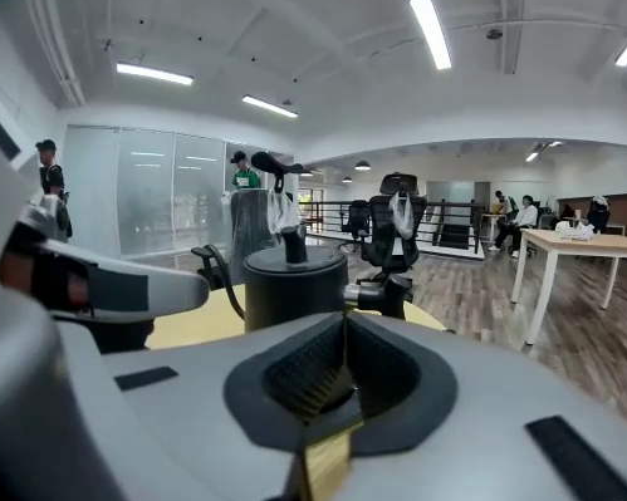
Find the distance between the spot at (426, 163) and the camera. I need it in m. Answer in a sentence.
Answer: Relative to the camera, the spot at (426, 163) sits at a depth of 5.120 m.
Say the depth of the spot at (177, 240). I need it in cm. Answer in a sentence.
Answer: From where the picture was taken, the spot at (177, 240) is about 418.6 cm away.
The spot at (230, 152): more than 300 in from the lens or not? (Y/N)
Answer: N.
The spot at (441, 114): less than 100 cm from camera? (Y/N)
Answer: N.
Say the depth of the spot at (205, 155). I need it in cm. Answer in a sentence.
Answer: The depth of the spot at (205, 155) is 411.3 cm.
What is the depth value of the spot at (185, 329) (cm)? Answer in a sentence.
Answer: The spot at (185, 329) appears at a camera distance of 36.1 cm.
